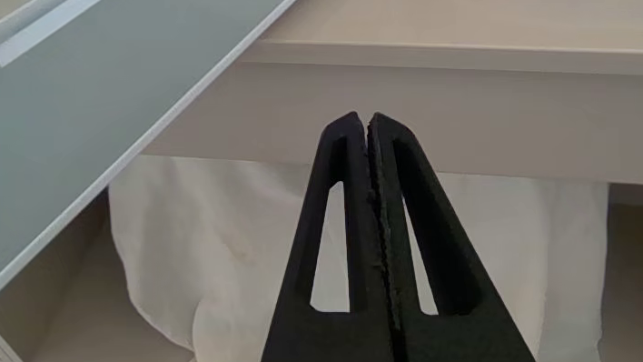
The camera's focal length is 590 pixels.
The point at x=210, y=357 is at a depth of 0.682 m.
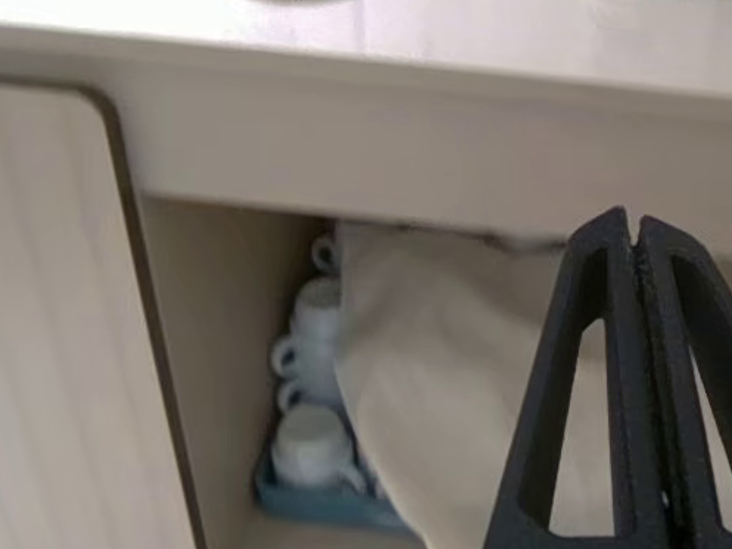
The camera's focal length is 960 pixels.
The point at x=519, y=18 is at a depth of 0.589 m.
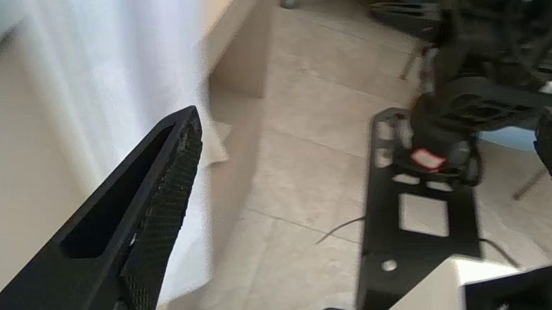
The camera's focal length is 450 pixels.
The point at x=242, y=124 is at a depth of 1.138 m.
